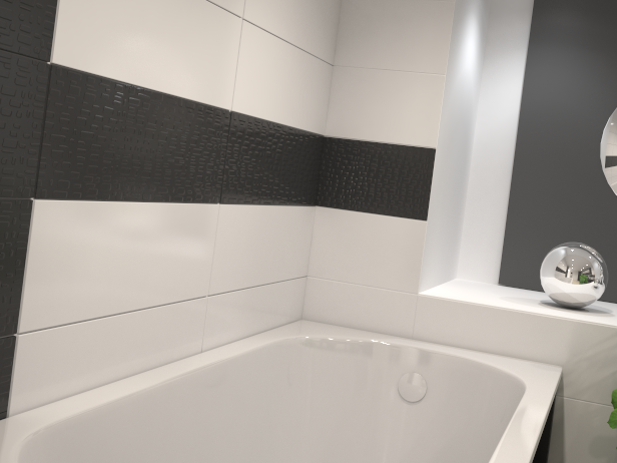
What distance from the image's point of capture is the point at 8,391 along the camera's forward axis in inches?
72.7

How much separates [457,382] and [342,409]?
43cm

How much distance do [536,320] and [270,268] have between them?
0.99 metres

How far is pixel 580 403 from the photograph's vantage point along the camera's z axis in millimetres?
3201

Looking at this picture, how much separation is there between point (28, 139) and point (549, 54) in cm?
284

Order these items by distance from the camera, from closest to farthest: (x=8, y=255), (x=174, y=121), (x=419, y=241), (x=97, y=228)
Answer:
(x=8, y=255) < (x=97, y=228) < (x=174, y=121) < (x=419, y=241)

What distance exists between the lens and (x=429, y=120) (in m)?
3.36

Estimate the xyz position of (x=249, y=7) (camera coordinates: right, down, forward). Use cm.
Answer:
(-18, -68, 267)

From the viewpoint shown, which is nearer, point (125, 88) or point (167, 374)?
point (125, 88)

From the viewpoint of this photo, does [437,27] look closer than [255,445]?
No

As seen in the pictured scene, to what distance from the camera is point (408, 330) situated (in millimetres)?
3405

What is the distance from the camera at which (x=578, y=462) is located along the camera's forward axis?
3.21 m

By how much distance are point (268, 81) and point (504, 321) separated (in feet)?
4.09

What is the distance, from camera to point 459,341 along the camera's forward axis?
334cm

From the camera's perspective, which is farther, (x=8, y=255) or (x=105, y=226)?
(x=105, y=226)

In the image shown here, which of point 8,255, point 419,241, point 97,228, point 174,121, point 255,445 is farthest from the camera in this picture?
point 419,241

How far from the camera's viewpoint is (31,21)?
1.73 meters

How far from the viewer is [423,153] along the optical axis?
337cm

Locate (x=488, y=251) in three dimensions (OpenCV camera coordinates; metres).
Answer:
(0.84, 0.09, 4.14)

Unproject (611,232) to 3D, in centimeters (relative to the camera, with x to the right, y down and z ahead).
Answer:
(135, 0, 393)

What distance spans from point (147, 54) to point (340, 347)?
1472 mm

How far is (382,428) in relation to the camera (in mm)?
3249

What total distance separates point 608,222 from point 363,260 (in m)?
1.23
